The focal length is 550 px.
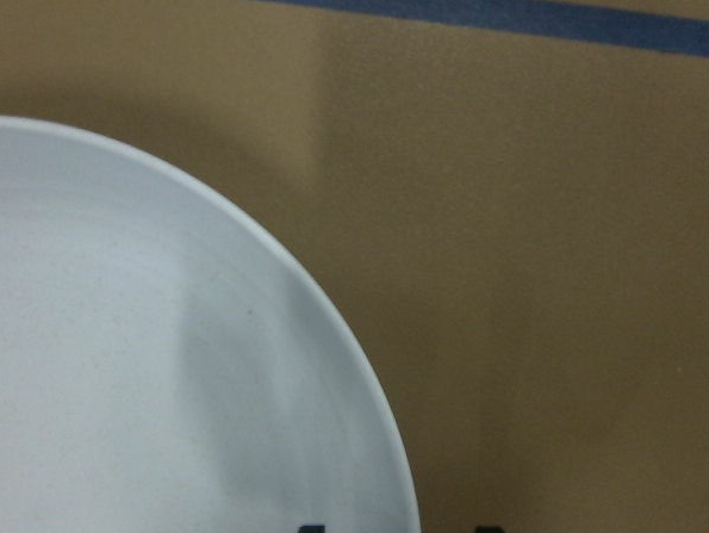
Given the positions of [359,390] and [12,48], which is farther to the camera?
[12,48]

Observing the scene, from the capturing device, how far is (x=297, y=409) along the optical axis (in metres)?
0.154

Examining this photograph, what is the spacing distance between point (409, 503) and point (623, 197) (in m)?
0.102

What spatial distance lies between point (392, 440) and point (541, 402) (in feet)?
0.164

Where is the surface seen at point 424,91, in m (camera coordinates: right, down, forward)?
(0.020, -0.050, 0.157)

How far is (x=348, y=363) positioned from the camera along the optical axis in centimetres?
14.0

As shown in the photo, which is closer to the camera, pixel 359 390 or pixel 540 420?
pixel 359 390

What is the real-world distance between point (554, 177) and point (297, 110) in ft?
0.250

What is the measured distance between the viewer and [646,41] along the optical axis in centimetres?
15.3

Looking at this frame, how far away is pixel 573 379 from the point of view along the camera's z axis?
0.159 metres

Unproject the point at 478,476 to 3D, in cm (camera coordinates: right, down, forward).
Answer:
(3.6, 6.1, 16.2)

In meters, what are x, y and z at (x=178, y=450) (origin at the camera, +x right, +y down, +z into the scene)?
(-0.052, 0.054, 0.162)

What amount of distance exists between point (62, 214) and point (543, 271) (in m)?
0.138

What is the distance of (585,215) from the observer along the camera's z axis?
0.157 meters

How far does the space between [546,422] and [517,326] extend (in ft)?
0.096

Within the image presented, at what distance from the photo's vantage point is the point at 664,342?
15.7 centimetres

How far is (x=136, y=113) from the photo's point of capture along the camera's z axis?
161mm

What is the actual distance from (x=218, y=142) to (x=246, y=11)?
38 millimetres

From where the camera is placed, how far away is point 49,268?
0.160m

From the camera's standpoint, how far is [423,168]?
0.158 meters
